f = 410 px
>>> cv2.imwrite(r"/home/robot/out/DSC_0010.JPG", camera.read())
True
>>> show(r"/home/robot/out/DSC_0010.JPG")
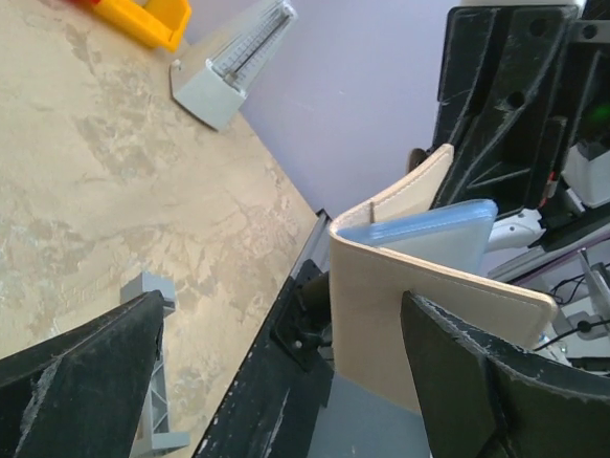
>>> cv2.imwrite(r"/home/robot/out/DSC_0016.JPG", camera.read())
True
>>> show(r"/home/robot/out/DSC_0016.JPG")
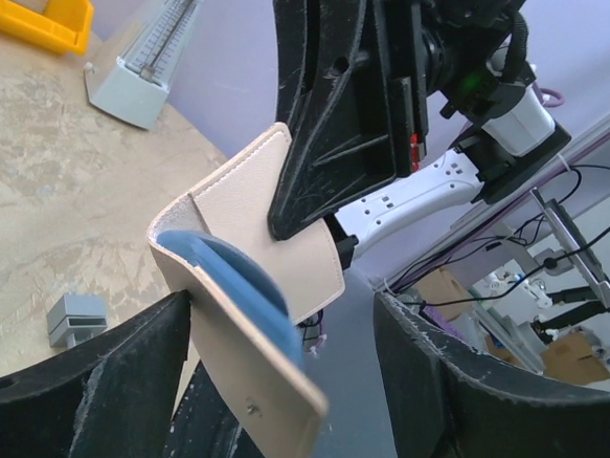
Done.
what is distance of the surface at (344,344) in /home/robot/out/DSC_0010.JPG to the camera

172 millimeters

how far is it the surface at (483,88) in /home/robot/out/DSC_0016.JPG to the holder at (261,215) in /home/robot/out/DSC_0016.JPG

208 millimeters

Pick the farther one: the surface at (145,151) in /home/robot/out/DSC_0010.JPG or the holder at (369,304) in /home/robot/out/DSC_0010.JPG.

the surface at (145,151) in /home/robot/out/DSC_0010.JPG

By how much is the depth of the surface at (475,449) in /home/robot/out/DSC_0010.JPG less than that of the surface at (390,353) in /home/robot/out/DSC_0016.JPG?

33 millimeters

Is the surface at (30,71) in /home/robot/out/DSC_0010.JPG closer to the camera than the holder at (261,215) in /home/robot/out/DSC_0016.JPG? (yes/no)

no

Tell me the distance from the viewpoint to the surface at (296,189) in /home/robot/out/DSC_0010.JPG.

789 millimeters

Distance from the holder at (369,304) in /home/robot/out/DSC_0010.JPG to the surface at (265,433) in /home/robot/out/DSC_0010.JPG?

295 millimeters

